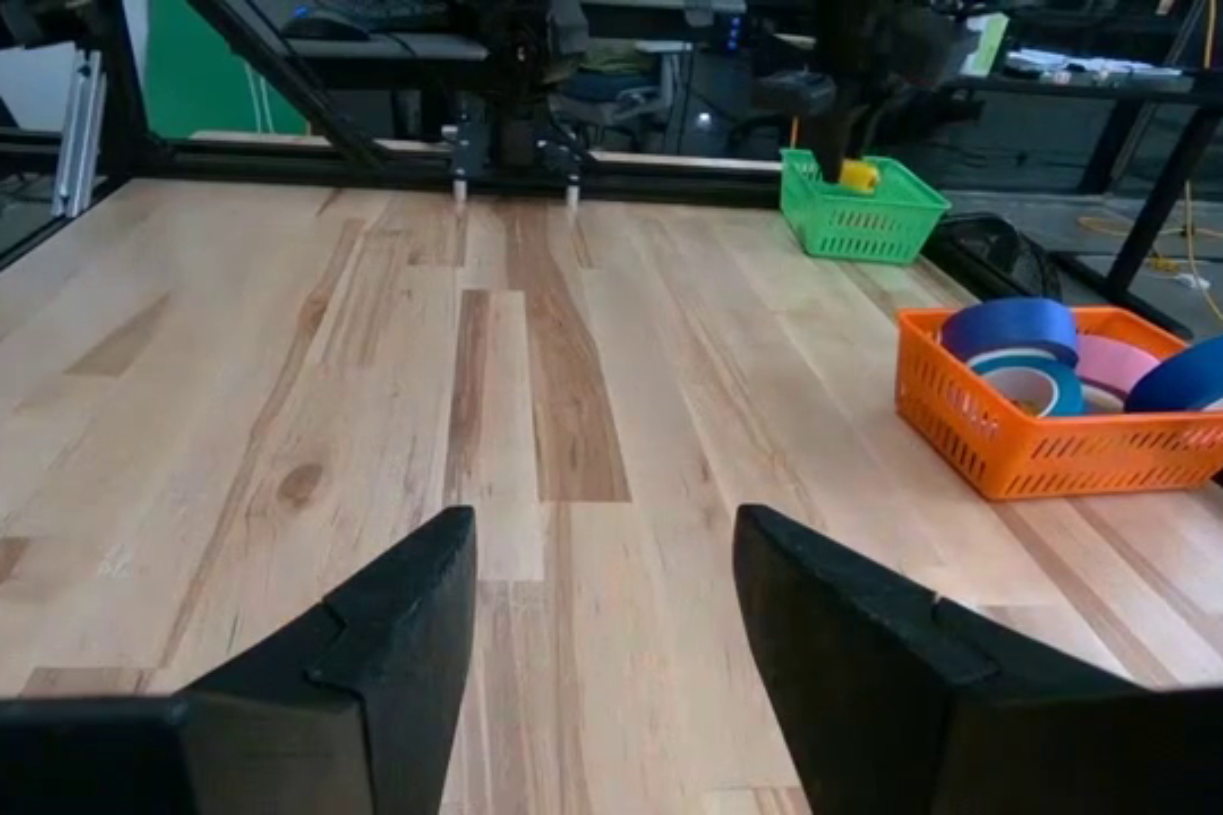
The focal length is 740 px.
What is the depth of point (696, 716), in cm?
25.1
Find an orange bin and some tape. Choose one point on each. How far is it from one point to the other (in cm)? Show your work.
Orange bin: pixel (1027, 456), depth ≈ 33.6 cm
Tape: pixel (1203, 381), depth ≈ 33.1 cm
Difference across the image ≈ 8.5 cm
Depth difference = 33.6 - 33.1 = 0.5 cm
Distance = √(difference across the image² + depth difference²) = √(8.5² + 0.5²) = 8.5 cm
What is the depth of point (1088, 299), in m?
2.84
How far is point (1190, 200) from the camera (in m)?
3.63
